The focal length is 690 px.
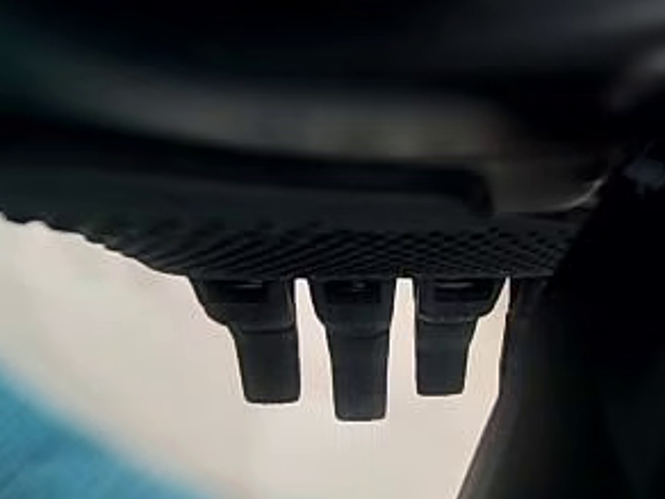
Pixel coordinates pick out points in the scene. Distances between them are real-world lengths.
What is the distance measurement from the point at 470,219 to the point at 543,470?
0.095ft

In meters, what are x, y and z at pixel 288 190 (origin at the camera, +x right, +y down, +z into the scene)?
(-0.004, -0.006, 0.072)

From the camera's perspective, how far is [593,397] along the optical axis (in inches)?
2.59

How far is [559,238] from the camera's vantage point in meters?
0.076

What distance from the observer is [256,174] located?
7.1cm

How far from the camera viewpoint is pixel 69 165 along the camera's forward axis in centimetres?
7.6

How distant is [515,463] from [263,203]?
42 millimetres

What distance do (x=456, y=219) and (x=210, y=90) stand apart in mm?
26

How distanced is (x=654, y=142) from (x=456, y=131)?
1.9 cm

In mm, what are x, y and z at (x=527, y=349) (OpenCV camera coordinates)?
(24, 12, 81)

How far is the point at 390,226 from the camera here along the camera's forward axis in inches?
2.95

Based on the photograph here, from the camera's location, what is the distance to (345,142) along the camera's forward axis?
0.217 feet

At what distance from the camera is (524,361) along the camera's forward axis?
0.081 metres

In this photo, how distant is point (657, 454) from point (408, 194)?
35 mm

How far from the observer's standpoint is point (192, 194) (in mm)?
76

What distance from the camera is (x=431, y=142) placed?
6.4cm

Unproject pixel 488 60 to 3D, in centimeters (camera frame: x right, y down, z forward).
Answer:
(1.3, -1.5, 5.7)

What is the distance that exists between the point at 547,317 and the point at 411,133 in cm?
2.6
